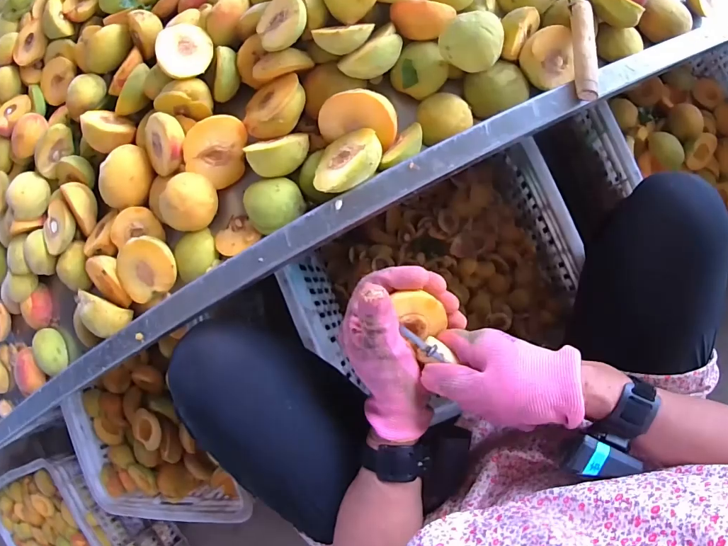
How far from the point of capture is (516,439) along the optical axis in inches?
14.23

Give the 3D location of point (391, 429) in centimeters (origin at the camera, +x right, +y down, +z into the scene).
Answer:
(1.9, 13.3, 35.6)

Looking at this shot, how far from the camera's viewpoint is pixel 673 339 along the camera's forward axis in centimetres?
32.0

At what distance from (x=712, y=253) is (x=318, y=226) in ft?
1.135

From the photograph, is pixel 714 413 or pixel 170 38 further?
pixel 170 38

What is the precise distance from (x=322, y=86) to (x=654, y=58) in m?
0.326

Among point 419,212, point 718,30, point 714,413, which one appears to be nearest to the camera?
point 714,413

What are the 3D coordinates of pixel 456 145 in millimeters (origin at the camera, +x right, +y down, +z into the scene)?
(75, -105, 343)

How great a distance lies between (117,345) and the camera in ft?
1.262

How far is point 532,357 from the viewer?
1.048 feet

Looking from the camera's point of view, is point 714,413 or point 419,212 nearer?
point 714,413

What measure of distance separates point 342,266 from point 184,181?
0.367 meters

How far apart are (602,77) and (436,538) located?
0.413 metres

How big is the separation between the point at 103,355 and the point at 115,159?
19.5cm

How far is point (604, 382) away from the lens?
291mm

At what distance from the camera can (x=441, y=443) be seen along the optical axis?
1.232 feet

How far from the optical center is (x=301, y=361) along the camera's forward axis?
0.445m

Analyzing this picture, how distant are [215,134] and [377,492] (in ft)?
1.161

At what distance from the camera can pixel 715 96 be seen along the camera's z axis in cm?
52.4

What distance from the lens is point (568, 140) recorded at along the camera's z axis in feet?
2.121

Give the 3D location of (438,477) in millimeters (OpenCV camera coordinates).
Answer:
(62, 199, 387)

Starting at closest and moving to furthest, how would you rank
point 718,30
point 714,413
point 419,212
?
point 714,413 < point 718,30 < point 419,212
